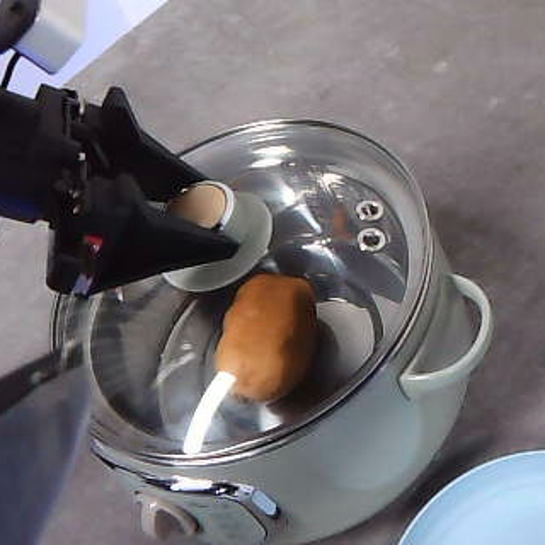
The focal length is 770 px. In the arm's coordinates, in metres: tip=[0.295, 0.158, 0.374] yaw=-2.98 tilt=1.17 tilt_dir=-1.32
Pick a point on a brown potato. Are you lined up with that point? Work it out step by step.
Brown potato: at (264, 334)
Where the gripper would land if lowered straight down: below the picture
Error right in the picture ≈ -0.114 m
Error up in the picture ≈ 0.208 m
Picture right, in the arm's axes = (cos(yaw), sin(yaw)) = (cos(-2.98), sin(-2.98)) = (-0.987, -0.161)
Picture up, in the arm's axes = (-sin(yaw), cos(yaw)) = (0.161, -0.987)
Move = error right · picture right + error up · picture up = -0.114 · (-0.987, -0.161) + 0.208 · (0.161, -0.987) = (0.146, -0.187) m
New position = tip + move = (0.295, 0.158) + (0.146, -0.187) = (0.441, -0.029) m
Length of the move = √(0.146² + (-0.187)²) = 0.237 m
Lined up (within 0.02 m)? 0.237 ≥ 0.02, so no
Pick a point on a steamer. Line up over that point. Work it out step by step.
Steamer: at (314, 482)
Where the gripper would land if lowered straight down: below the picture
Error right in the picture ≈ -0.083 m
Error up in the picture ≈ 0.118 m
Picture right, in the arm's axes = (cos(yaw), sin(yaw)) = (cos(-2.98), sin(-2.98)) = (-0.987, -0.161)
Picture up, in the arm's axes = (-sin(yaw), cos(yaw)) = (0.161, -0.987)
Move = error right · picture right + error up · picture up = -0.083 · (-0.987, -0.161) + 0.118 · (0.161, -0.987) = (0.101, -0.103) m
New position = tip + move = (0.295, 0.158) + (0.101, -0.103) = (0.396, 0.055) m
Length of the move = √(0.101² + (-0.103)²) = 0.144 m
Lined up to begin with (within 0.02 m)? 0.144 ≥ 0.02, so no
